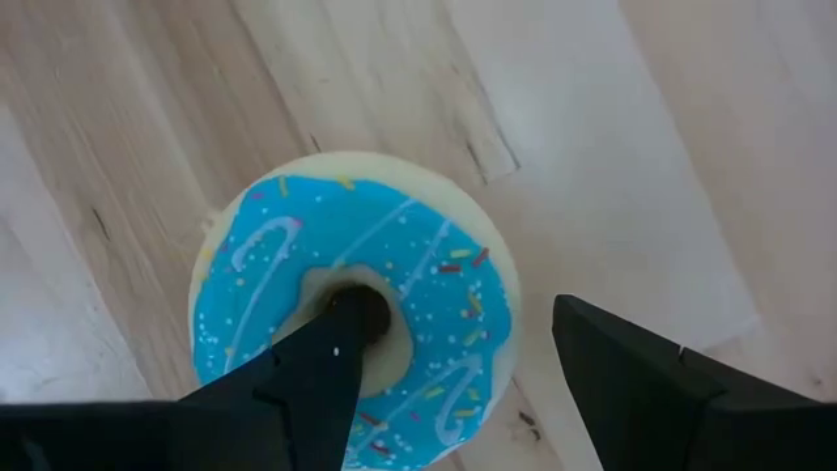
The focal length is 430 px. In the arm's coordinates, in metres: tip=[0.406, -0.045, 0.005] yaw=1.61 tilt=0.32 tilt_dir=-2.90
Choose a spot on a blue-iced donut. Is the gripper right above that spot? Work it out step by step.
Blue-iced donut: at (311, 221)
Spot straight below the gripper: (461, 312)
Gap right in the picture ~ -0.033 m
Gap up in the picture ~ 0.023 m
Picture right, in the arm's axes = (cos(yaw), sin(yaw)) = (cos(1.61), sin(1.61)) = (-0.039, 0.999)
Picture up, in the arm's axes = (-sin(yaw), cos(yaw)) = (-0.999, -0.039)
Move = gap right * picture right + gap up * picture up = -0.033 * (-0.039, 0.999) + 0.023 * (-0.999, -0.039) = (-0.022, -0.034) m
New position = tip + move = (0.406, -0.045) + (-0.022, -0.034) = (0.384, -0.079) m
Length of the move = sqrt((-0.022)**2 + (-0.034)**2) = 0.040 m
Lined up (within 0.02 m)? 0.040 >= 0.02, so no
